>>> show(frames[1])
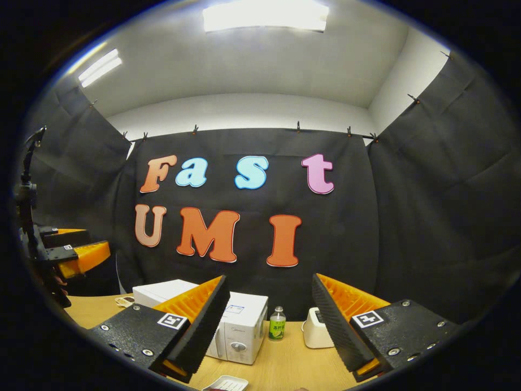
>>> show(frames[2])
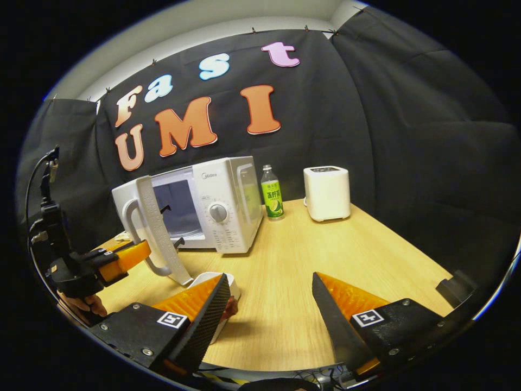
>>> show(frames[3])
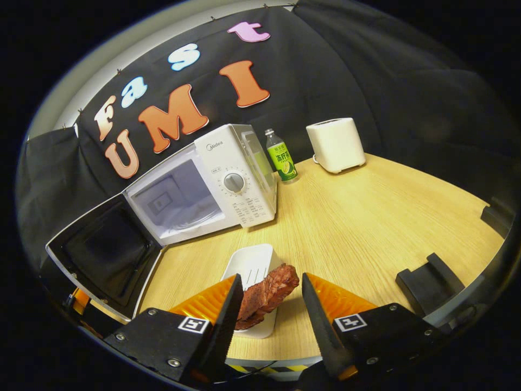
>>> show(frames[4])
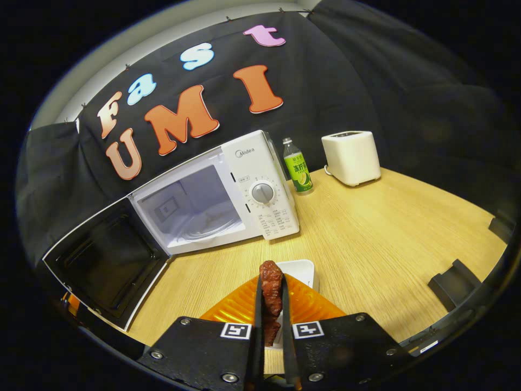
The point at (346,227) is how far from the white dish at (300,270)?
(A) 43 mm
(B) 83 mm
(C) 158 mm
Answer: (C)
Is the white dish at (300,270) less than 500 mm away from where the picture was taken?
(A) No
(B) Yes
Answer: (B)
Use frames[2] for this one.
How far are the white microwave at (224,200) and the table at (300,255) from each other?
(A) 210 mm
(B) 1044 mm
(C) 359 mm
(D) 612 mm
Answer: (A)
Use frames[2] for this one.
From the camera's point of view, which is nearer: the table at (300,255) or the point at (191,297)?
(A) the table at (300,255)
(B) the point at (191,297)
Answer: (B)
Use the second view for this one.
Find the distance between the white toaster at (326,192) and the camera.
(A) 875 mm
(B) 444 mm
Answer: (B)
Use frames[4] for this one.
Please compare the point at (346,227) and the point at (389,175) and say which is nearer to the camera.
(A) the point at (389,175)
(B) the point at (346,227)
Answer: (B)
